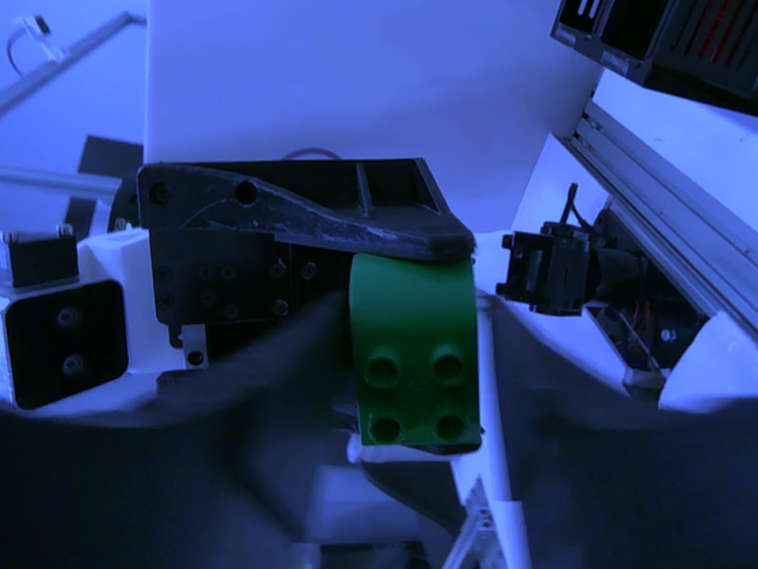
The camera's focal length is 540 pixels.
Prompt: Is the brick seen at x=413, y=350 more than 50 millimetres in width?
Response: no

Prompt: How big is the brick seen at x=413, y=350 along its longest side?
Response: roughly 47 millimetres

